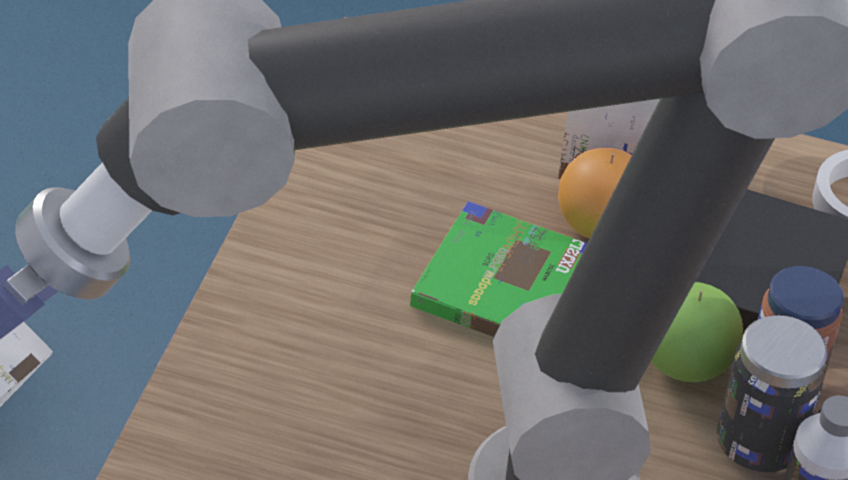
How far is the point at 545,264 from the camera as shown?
6.438 ft

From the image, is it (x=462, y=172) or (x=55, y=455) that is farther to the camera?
(x=55, y=455)

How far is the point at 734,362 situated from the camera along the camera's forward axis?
1795 mm

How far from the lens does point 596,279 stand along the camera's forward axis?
5.214ft

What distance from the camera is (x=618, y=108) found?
6.538 feet

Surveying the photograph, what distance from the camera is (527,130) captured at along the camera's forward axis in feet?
6.906

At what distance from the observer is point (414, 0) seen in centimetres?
361.2

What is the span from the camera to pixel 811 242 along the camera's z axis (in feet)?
6.506

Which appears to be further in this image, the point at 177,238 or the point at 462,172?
the point at 177,238

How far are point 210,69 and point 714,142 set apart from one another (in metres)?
0.326

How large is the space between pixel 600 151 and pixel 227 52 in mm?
616

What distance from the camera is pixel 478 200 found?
2.036m

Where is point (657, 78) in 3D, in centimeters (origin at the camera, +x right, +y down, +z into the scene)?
(14.5, -10.0, 143.5)

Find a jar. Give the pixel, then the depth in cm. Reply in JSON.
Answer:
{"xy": [771, 392], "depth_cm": 176.8}

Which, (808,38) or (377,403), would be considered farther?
(377,403)

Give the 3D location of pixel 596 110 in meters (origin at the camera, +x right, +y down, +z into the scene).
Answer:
(0.149, -0.112, 1.998)

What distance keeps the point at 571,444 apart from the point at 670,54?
0.352 meters

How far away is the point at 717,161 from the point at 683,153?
23 mm
